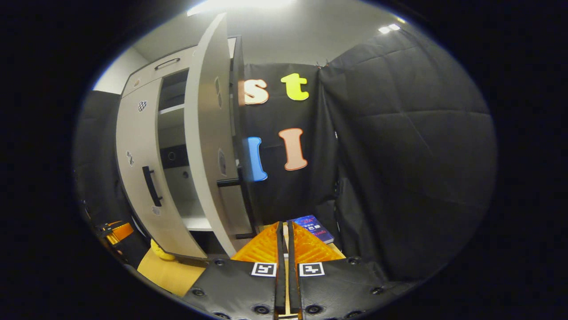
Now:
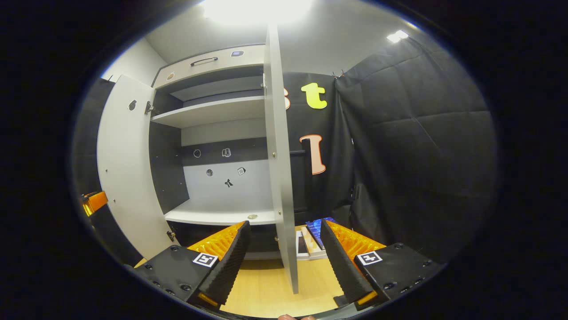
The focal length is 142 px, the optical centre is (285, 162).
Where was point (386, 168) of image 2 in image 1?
[371, 165]
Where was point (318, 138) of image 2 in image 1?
[299, 131]
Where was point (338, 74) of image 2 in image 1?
[322, 63]
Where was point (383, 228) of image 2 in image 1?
[369, 225]
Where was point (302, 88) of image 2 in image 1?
[282, 79]
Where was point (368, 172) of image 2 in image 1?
[352, 167]
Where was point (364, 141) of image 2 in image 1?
[348, 135]
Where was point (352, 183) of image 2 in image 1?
[336, 178]
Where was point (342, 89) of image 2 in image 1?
[326, 80]
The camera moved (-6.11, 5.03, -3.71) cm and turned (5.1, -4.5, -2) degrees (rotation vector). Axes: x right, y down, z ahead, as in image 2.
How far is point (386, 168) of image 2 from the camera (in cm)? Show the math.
Same point in image 1: (371, 165)
Lens distortion: too large to triangulate
Depth by eye ~ 65.8 cm
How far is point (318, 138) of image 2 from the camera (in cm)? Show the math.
Same point in image 1: (299, 131)
Lens distortion: small
Corrected for the turn = (299, 131) rotated by (-5.1, 4.5, 2) degrees = (311, 144)
Shift in x = 311 - 318 = -7 px, too small to triangulate
Depth by eye ~ 97.3 cm
